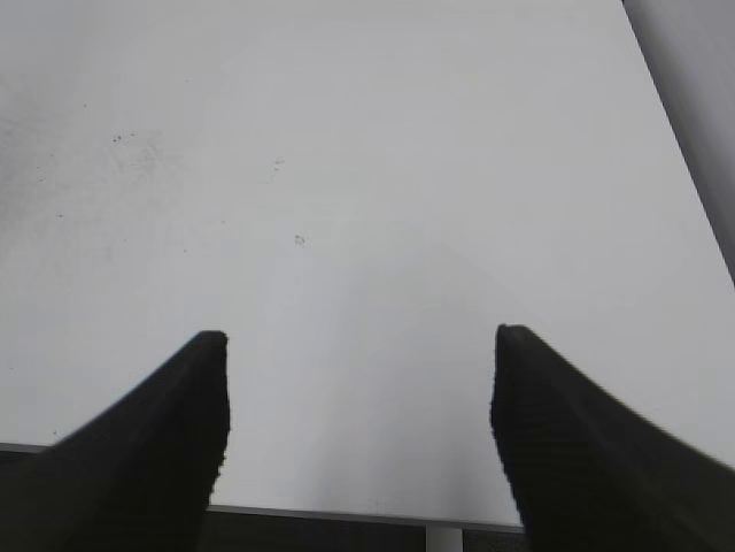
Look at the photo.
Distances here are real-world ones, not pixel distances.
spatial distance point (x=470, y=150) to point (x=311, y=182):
0.141 m
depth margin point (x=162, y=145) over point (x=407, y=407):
0.128 m
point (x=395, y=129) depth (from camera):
0.499 m
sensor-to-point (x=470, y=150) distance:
0.487 m
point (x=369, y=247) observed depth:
0.421 m
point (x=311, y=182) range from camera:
0.460 m
